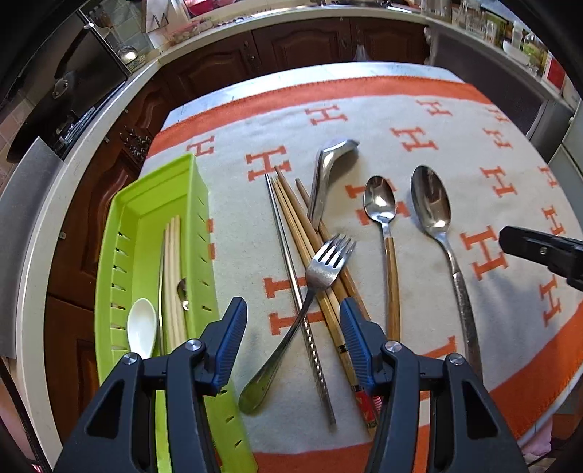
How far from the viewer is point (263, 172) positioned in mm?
225

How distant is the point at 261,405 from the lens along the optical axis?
0.134 m

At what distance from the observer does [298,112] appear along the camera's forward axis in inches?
10.41

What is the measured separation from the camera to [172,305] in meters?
0.170

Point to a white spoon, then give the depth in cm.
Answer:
[141,328], 16.5 cm

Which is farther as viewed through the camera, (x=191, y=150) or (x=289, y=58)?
(x=289, y=58)

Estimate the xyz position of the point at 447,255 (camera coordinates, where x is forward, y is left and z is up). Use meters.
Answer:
(0.154, -0.132, -0.007)

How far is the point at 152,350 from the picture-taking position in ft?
0.507

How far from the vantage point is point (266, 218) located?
20.0cm

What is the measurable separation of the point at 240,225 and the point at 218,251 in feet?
0.102

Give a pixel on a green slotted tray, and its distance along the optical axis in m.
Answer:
[123,233], 0.204 m

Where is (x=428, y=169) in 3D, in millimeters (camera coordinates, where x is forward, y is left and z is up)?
(162, -122, 68)

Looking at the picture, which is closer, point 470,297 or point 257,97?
point 470,297

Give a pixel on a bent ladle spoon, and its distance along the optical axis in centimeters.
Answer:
[322, 175], 18.6 centimeters

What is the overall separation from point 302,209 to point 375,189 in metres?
0.066

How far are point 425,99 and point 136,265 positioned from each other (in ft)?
1.516

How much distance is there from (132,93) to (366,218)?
64.2 centimetres

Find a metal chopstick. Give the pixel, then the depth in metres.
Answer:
(292, 269), 0.172 metres

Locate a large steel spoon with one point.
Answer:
[432, 204]

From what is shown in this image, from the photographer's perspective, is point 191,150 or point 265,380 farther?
point 191,150

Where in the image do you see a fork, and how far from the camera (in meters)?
(321, 277), 0.150 meters

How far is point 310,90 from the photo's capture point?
0.290m

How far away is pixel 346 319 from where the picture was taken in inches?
4.15
